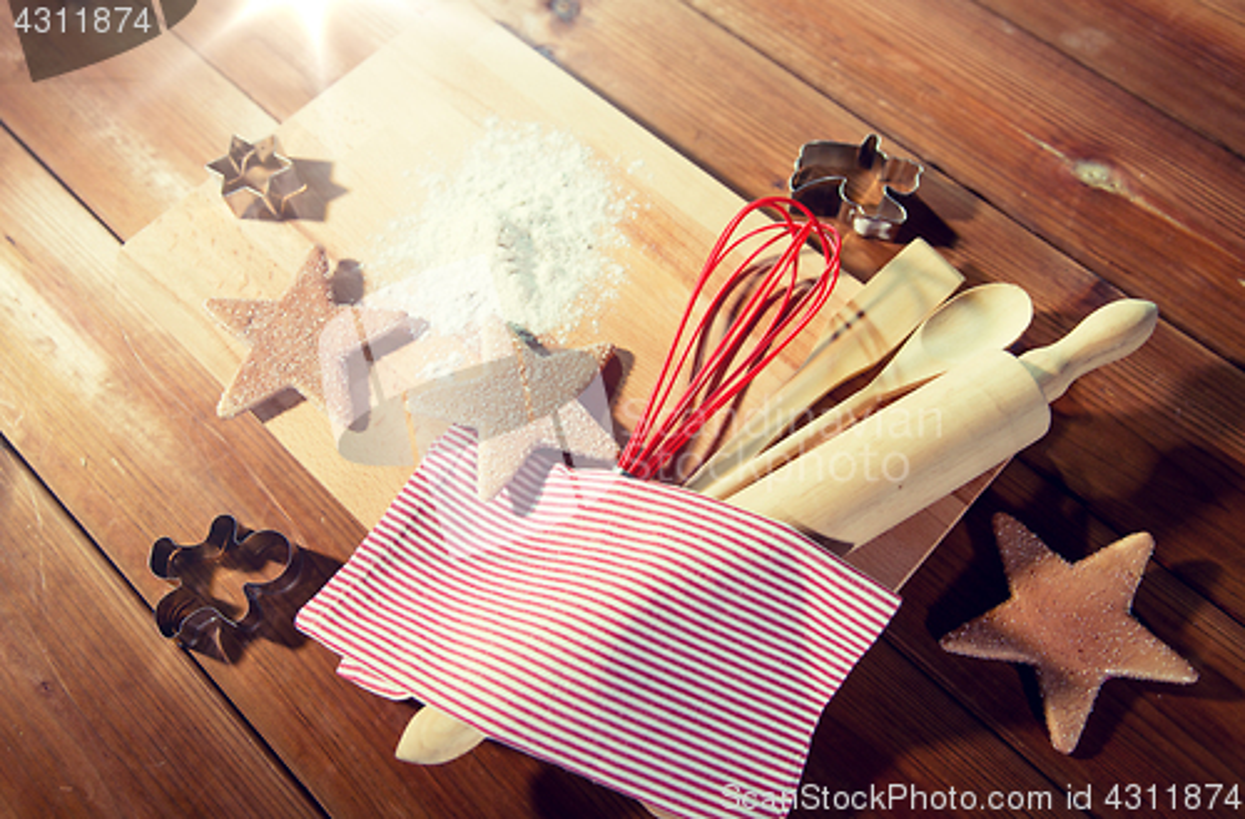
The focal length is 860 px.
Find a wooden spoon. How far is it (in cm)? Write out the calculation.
Location: (905, 372)
Endpoints: (710, 496), (1024, 292)
Apparent span = √((1024 - 710)² + (496 - 292)²) = 374 px
Real span ≈ 17.2 cm
Depth = focal length × real span / apparent span = 860 × 17.2 / 374 = 39.6 cm
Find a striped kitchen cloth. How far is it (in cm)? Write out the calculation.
Location: (606, 628)
Endpoints: (342, 568), (840, 683)
Apparent span = √((840 - 342)² + (683 - 568)²) = 511 px
Real span ≈ 21.3 cm
Depth = focal length × real span / apparent span = 860 × 21.3 / 511 = 35.8 cm
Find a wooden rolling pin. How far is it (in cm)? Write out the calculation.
Location: (875, 444)
Endpoints: (397, 750), (1151, 309)
Apparent span = √((1151 - 397)² + (750 - 309)²) = 873 px
Real span ≈ 36.2 cm
Depth = focal length × real span / apparent span = 860 × 36.2 / 873 = 35.7 cm
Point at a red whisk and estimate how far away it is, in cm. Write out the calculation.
Location: (725, 352)
Endpoints: (636, 476), (812, 215)
Apparent span = √((812 - 636)² + (476 - 215)²) = 315 px
Real span ≈ 15.6 cm
Depth = focal length × real span / apparent span = 860 × 15.6 / 315 = 42.6 cm
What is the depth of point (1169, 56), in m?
0.497
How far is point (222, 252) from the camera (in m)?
0.454
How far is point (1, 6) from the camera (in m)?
0.547
